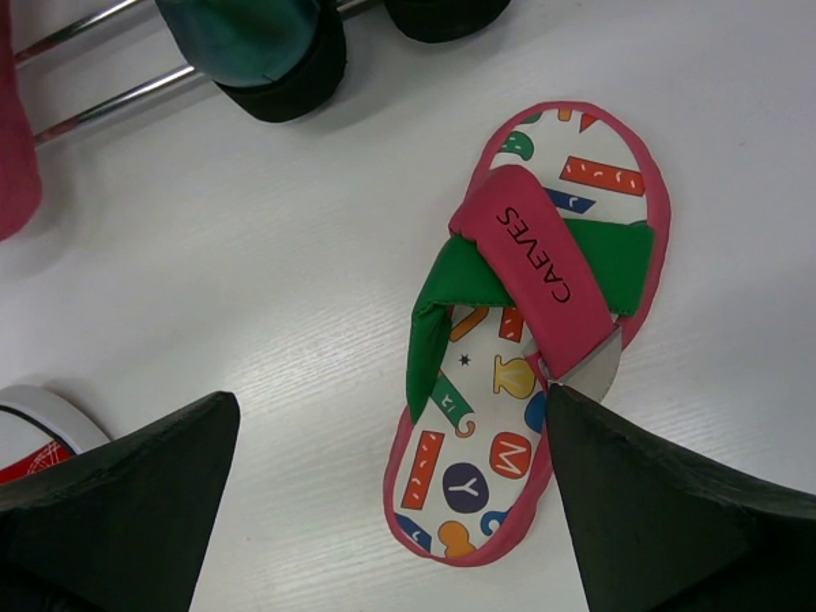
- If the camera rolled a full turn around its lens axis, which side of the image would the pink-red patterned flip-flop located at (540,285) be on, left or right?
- Right
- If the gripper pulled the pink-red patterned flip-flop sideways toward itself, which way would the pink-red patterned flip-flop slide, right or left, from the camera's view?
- Left
